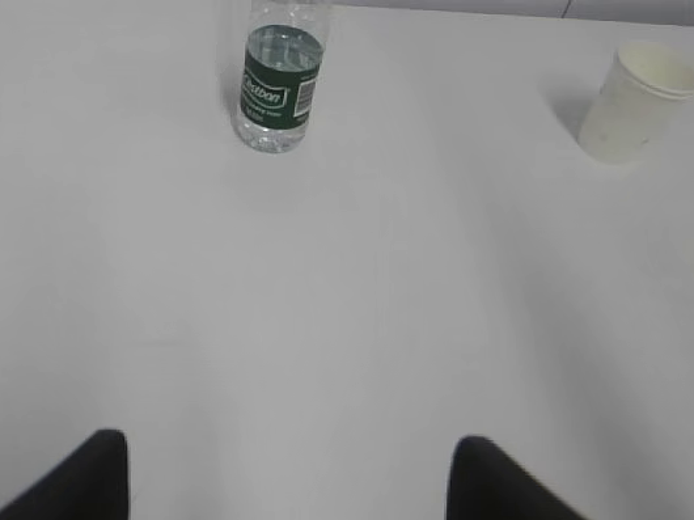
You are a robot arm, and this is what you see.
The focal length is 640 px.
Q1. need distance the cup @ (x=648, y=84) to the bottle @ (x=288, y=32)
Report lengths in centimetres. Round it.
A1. It's about 29 centimetres.

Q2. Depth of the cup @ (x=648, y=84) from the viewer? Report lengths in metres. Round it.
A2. 0.51 metres from the camera.

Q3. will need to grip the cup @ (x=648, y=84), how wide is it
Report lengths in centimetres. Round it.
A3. 6 centimetres wide.

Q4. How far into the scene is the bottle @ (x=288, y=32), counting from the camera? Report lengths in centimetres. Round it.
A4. The bottle @ (x=288, y=32) sits about 44 centimetres away.

